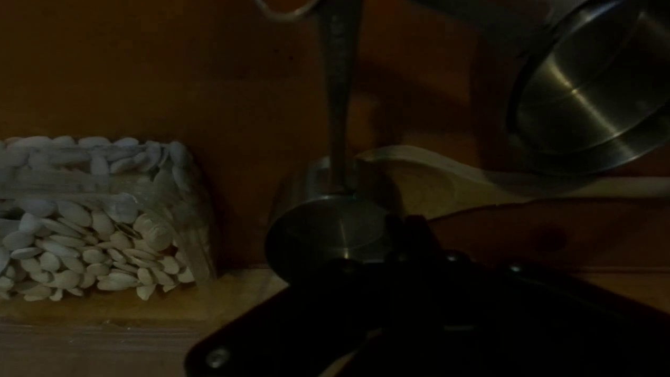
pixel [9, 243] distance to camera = 8.9in
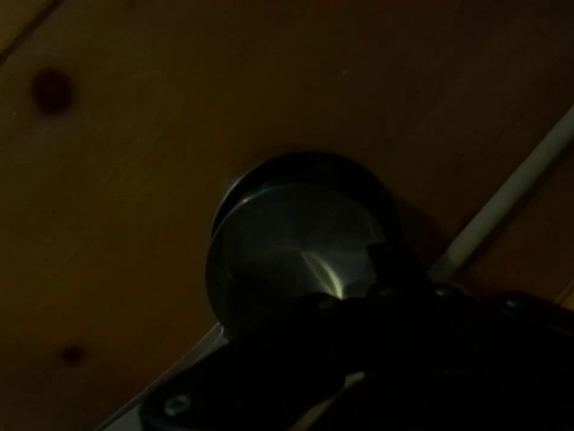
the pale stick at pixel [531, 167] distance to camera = 9.6in
